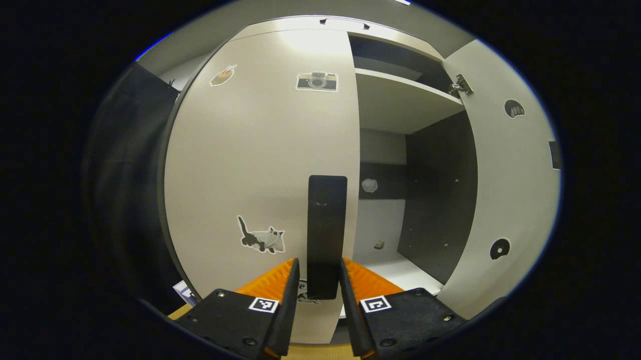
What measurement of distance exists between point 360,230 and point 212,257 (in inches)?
18.16

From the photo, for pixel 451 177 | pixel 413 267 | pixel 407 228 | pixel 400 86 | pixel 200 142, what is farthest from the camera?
pixel 407 228

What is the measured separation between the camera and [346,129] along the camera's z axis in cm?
16.3

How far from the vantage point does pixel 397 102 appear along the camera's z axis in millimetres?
255

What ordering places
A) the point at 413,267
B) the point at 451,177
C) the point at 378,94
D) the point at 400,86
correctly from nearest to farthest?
the point at 400,86 < the point at 378,94 < the point at 451,177 < the point at 413,267

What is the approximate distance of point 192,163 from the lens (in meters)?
0.16

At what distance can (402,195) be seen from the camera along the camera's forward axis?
0.50m

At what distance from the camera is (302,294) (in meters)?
0.16

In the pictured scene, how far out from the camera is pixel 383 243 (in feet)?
1.69

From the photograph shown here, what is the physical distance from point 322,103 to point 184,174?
20.4 cm

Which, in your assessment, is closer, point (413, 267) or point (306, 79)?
point (306, 79)

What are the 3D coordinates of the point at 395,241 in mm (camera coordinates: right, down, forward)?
(284, 252, 513)

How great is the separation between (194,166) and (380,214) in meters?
0.53

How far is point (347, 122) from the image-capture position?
0.536 feet

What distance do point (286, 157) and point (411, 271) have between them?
47.1cm

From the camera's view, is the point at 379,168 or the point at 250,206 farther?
the point at 379,168

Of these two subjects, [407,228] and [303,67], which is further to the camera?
[407,228]

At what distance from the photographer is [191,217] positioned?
0.517ft

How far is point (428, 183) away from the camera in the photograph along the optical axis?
367 mm

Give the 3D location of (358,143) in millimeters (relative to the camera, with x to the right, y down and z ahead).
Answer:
(42, -47, 162)

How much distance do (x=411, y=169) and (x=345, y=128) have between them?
0.40 metres

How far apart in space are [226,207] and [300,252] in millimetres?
103

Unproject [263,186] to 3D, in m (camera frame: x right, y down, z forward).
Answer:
(-0.060, 0.005, 0.162)
